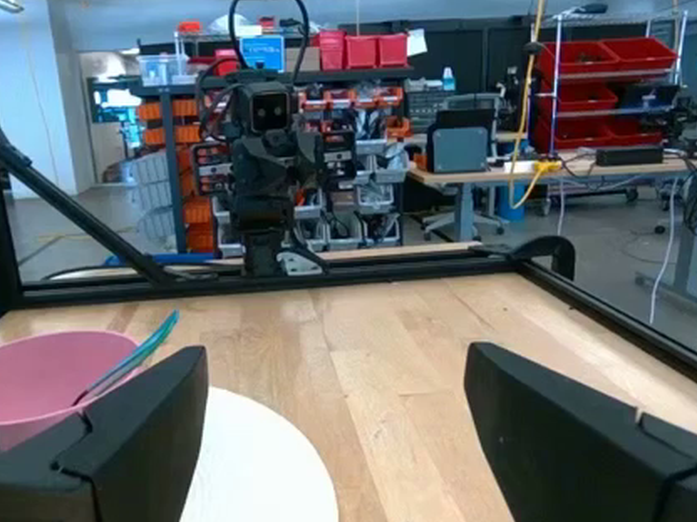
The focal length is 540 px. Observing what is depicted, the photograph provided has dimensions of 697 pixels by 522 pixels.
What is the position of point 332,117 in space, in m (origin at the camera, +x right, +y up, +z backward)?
(-0.074, 0.606, -2.311)

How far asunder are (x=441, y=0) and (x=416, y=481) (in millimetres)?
5213

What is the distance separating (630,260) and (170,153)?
286.2 cm

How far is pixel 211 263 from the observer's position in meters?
0.836

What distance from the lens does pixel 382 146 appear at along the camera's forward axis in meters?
2.300

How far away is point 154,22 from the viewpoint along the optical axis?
478.5cm

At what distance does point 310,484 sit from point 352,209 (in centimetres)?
206.6

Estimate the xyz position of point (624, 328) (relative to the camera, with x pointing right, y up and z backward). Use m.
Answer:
(0.281, -0.070, -0.593)

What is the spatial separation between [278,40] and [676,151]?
6.196 ft

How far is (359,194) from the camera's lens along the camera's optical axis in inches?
92.67

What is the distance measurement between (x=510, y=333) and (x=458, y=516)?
29.5 cm

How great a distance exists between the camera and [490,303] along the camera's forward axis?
0.690 m

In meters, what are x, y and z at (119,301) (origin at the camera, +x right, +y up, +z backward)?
(-0.317, -0.057, -0.716)

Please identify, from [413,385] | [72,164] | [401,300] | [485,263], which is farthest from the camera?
[72,164]

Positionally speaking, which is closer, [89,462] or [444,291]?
[89,462]

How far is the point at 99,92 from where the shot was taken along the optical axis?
481.0 cm

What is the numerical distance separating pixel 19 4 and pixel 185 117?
337.2 cm

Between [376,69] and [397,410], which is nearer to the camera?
[397,410]

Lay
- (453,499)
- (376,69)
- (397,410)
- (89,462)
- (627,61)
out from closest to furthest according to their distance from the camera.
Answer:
(89,462)
(453,499)
(397,410)
(376,69)
(627,61)

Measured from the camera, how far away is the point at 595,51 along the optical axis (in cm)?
400.2

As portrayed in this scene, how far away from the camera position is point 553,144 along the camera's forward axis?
398.6 centimetres

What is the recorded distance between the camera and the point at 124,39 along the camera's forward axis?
4.776 metres

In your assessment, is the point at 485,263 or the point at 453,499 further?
the point at 485,263
